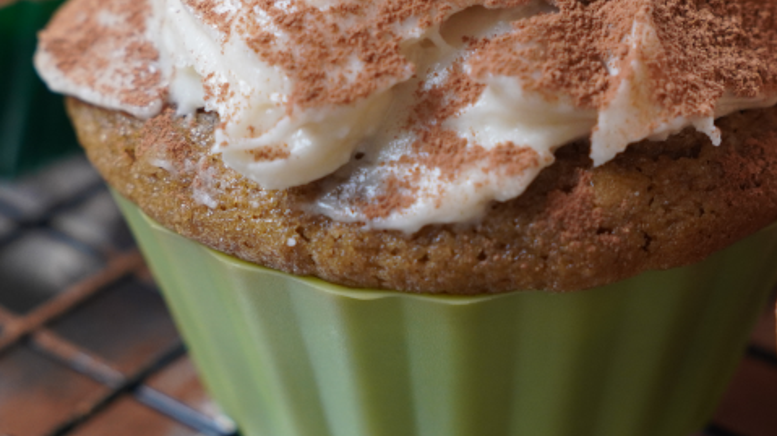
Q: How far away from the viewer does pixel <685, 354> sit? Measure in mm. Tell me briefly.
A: The depth of pixel <685, 354> is 177 millimeters.
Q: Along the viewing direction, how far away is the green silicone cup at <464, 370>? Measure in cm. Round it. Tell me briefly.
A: Looking through the camera, the green silicone cup at <464, 370> is about 17 centimeters away.
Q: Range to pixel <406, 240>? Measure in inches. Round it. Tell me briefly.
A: The camera is separated from pixel <406, 240> by 6 inches.
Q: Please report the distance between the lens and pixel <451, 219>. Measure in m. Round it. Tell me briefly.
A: The depth of pixel <451, 219> is 0.16 meters.
